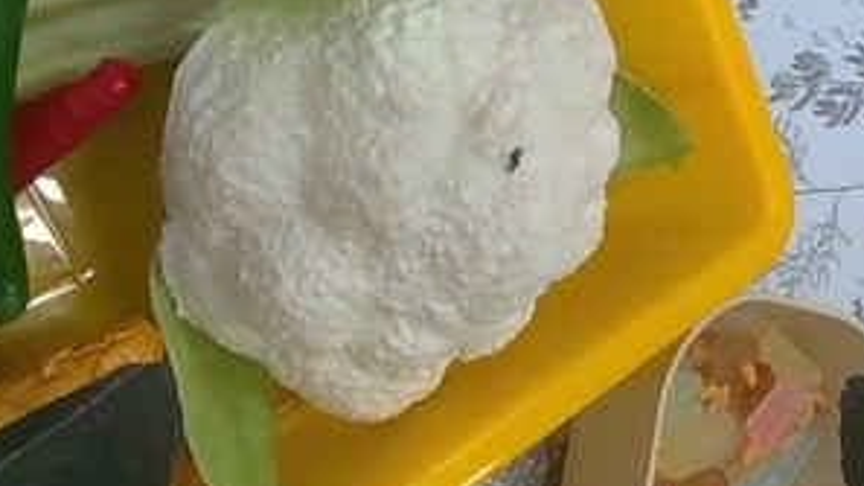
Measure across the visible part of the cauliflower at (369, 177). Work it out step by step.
True size ≈ 10.2 cm
Edges: (170, 289), (609, 43)
Size in pixels = √((609 - 170)² + (289 - 43)²) = 503 px
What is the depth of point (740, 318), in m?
0.33
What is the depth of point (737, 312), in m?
0.33
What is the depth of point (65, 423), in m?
0.12
